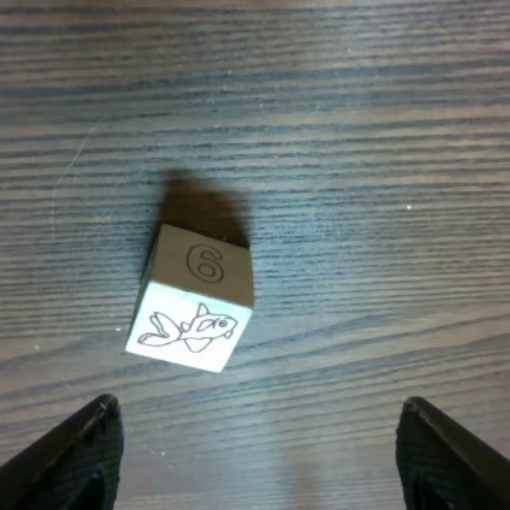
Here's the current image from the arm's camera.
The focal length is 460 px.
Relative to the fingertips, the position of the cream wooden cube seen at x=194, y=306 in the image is higher.
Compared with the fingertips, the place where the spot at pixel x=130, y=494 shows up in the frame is lower.
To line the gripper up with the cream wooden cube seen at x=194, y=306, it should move 18 millimetres left and 4 millimetres up.
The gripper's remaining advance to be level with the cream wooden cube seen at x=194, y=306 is 39 millimetres.
